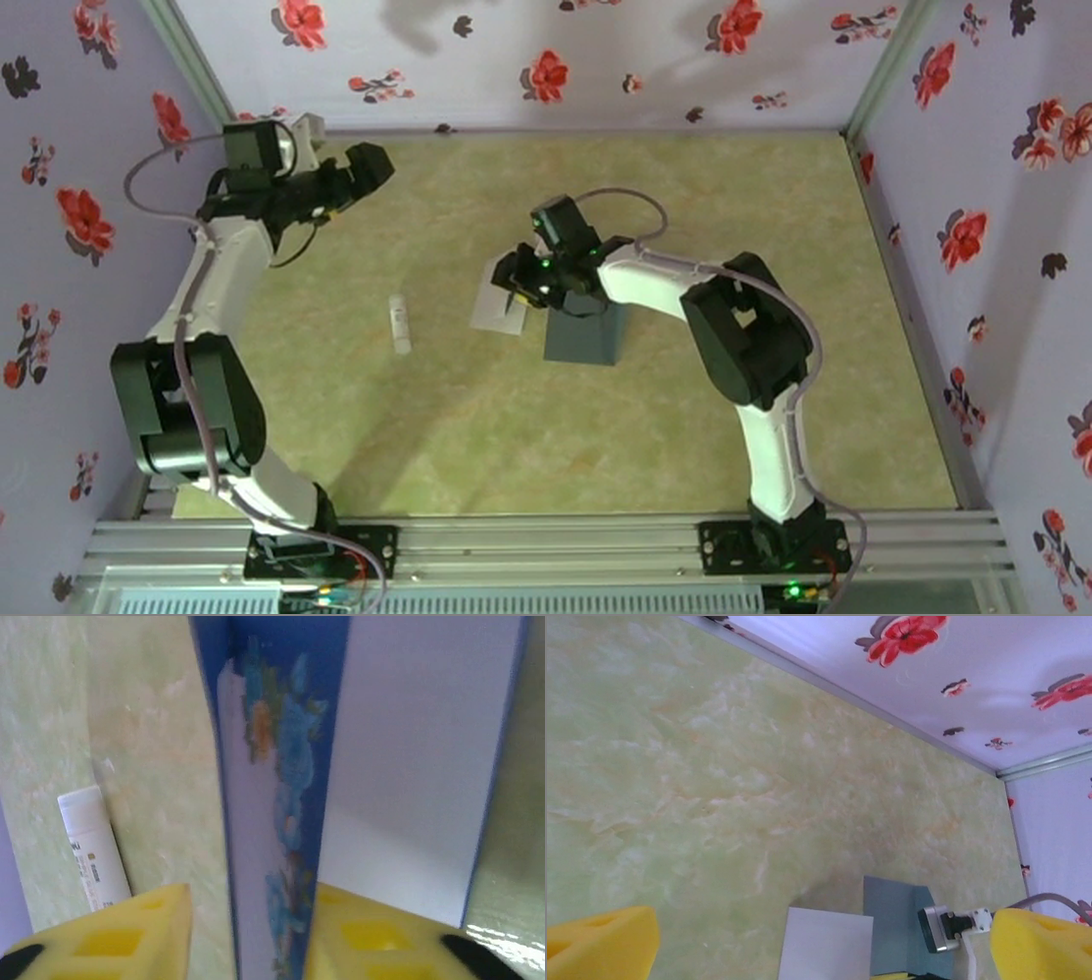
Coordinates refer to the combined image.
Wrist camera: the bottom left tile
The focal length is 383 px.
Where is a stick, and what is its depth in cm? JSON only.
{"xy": [94, 847], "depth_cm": 22.8}
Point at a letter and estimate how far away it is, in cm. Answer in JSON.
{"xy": [417, 758], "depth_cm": 10.0}
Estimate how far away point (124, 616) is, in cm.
18.3
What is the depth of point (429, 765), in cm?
9.8
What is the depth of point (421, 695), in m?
0.096
